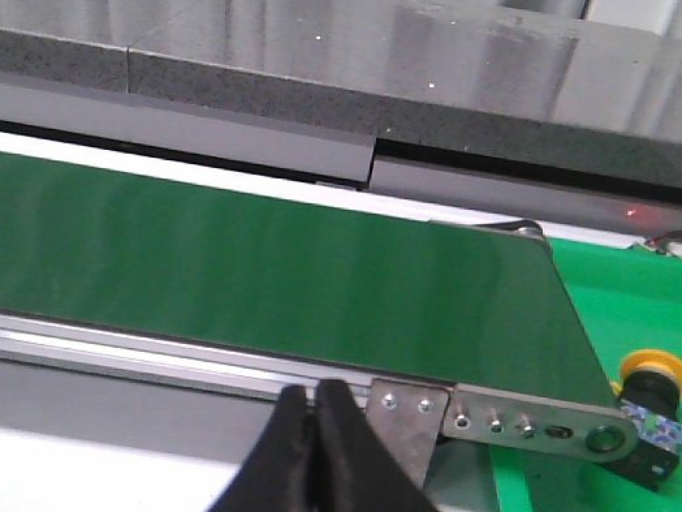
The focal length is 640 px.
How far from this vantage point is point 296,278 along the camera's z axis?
328 millimetres

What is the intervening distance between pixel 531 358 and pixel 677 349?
221mm

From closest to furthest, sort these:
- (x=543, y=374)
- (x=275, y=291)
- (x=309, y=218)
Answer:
(x=543, y=374) → (x=275, y=291) → (x=309, y=218)

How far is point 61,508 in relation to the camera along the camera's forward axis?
273mm

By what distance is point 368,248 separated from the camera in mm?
368

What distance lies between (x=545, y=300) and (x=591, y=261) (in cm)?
16.6

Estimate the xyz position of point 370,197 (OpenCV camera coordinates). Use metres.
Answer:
(0.027, -0.054, 0.591)

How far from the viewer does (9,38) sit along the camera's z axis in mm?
532

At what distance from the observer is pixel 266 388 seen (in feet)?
0.924

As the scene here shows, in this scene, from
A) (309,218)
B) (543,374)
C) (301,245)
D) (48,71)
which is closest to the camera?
(543,374)

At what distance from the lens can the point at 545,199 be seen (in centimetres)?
60.3

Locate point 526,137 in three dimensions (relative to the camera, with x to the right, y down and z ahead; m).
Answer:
(0.157, -0.101, 0.556)

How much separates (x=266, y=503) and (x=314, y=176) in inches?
21.14

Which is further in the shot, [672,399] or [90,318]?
[672,399]

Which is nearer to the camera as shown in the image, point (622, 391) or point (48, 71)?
point (622, 391)

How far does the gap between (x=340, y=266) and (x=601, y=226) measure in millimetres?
362

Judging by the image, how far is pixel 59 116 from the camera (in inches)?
22.57

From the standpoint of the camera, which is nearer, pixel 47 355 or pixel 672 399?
pixel 47 355

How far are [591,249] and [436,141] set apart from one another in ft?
0.511

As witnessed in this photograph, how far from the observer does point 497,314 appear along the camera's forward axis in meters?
0.331

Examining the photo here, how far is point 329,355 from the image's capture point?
28.1 centimetres

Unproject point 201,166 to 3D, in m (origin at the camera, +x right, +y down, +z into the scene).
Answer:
(-0.131, -0.084, 0.597)

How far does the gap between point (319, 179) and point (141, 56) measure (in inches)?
7.43
